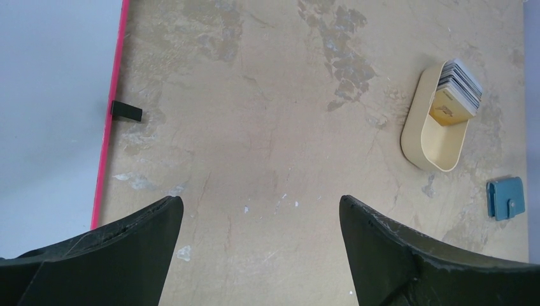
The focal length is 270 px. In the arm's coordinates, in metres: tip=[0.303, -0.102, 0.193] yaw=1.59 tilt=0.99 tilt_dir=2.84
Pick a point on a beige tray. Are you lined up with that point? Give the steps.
Beige tray: at (432, 141)
Where the gripper would land, going straight down: (199, 189)
Error right in the image ≈ 0.407 m
Error up in the image ≈ 0.078 m
Image right, in the arm's axes = (cos(yaw), sin(yaw)) = (cos(1.59), sin(1.59)) = (-0.019, 1.000)
Image up, in the arm's axes = (-sin(yaw), cos(yaw)) = (-1.000, -0.019)
Move = error right × image right + error up × image up = 0.407 × (-0.019, 1.000) + 0.078 × (-1.000, -0.019) = (-0.086, 0.406) m
Target = tip + move = (0.303, -0.102) + (-0.086, 0.406) = (0.217, 0.304) m
Distance to move = √((-0.086)² + 0.406²) = 0.415 m
Lined up (within 0.02 m)? 0.415 ≥ 0.02, so no
